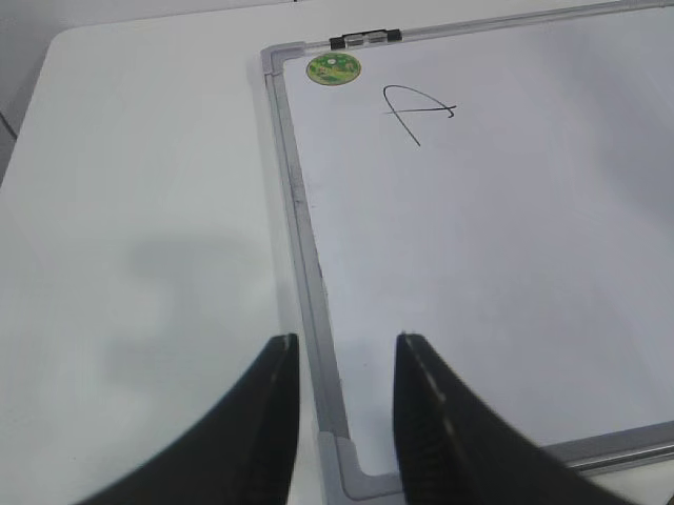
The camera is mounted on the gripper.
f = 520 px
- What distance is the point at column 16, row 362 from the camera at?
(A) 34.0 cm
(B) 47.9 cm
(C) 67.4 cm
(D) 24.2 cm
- A
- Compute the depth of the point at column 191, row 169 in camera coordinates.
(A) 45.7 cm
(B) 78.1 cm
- A
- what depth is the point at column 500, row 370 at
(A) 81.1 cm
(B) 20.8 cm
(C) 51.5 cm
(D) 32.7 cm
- D
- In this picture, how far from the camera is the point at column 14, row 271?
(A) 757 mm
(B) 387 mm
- B
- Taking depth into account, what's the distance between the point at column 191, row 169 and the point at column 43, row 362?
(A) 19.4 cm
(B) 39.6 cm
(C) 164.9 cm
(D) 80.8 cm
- A
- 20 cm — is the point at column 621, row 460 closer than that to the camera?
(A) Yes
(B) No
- B
